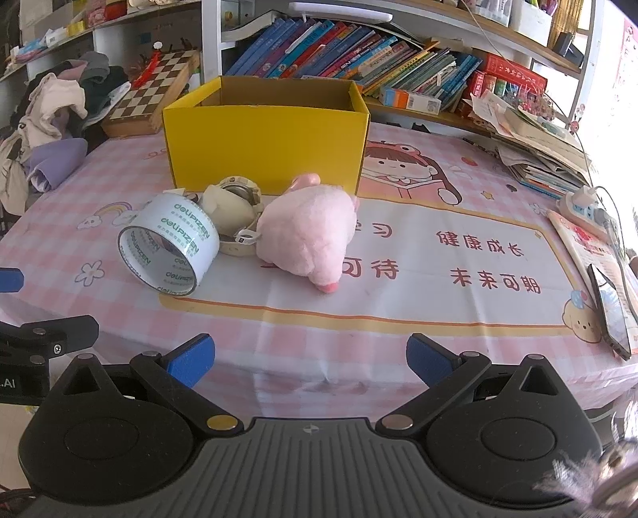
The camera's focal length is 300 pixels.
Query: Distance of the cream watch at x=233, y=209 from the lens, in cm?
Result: roughly 28.2 cm
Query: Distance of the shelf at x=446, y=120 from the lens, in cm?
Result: roughly 59.9 cm
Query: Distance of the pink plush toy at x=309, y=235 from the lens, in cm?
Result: roughly 22.4 cm
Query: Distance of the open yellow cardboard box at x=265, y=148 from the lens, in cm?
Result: roughly 31.8 cm
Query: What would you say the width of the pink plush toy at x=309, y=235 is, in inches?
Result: roughly 2.9 in
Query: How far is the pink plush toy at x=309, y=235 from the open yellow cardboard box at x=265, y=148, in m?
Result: roughly 0.154 m
